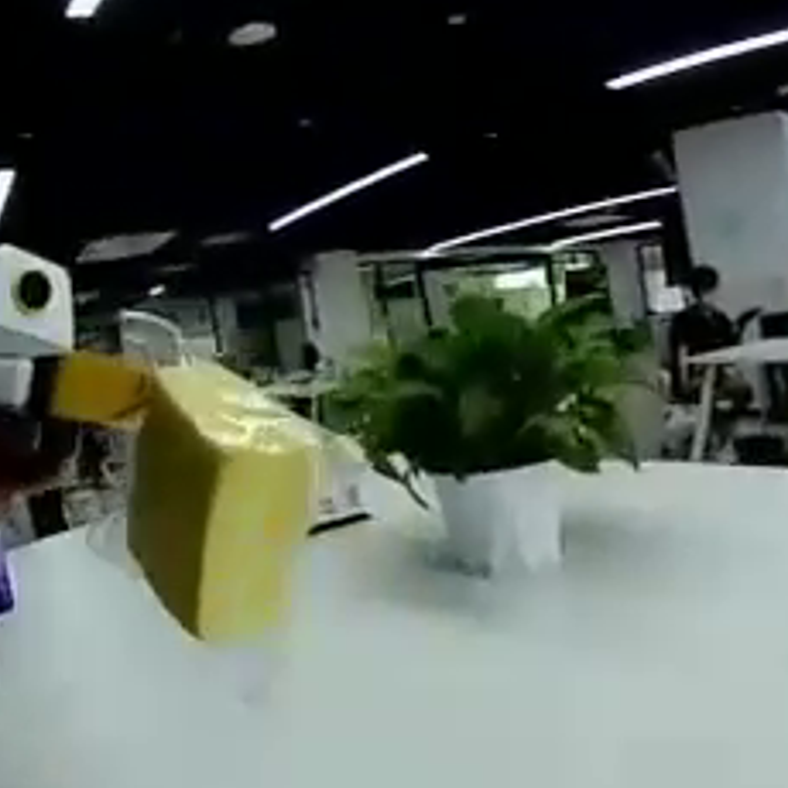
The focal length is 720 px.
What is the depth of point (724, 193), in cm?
514.5
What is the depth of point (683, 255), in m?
5.604
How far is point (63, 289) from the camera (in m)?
0.342
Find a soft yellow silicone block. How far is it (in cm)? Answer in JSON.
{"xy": [224, 457], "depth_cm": 22.5}
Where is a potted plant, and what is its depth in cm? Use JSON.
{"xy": [498, 399], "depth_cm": 77.6}
